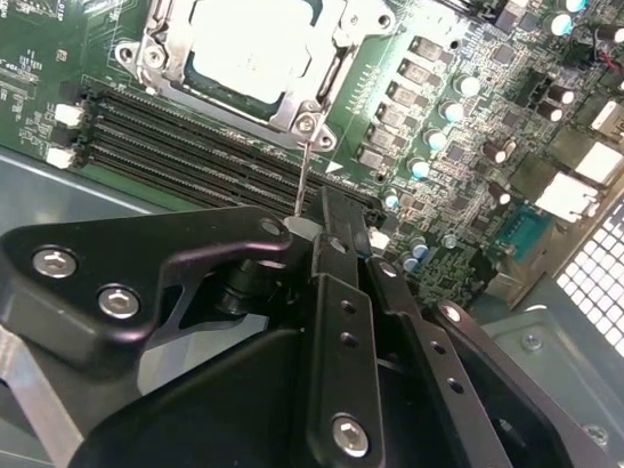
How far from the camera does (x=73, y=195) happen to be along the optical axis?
0.209 meters

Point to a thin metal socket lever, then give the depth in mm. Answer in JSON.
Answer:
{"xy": [301, 172], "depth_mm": 213}

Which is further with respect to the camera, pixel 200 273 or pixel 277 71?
pixel 277 71

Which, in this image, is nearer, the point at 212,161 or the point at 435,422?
the point at 435,422

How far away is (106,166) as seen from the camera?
0.696 ft

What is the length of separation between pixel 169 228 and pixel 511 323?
0.164 metres

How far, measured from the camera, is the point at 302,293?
103 millimetres

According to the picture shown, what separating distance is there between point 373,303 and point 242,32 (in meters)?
0.129

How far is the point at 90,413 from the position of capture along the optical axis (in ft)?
0.205

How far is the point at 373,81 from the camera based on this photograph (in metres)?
0.201

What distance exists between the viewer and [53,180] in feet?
0.684

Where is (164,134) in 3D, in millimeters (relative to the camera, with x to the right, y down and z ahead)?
(-68, -46, 208)

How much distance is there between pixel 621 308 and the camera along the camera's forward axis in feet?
0.567

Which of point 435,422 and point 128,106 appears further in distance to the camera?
point 128,106

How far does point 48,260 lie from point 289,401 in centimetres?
4.4

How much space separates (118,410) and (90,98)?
0.533ft

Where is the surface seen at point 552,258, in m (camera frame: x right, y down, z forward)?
(0.113, 0.012, 0.213)

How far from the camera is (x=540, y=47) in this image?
0.645ft
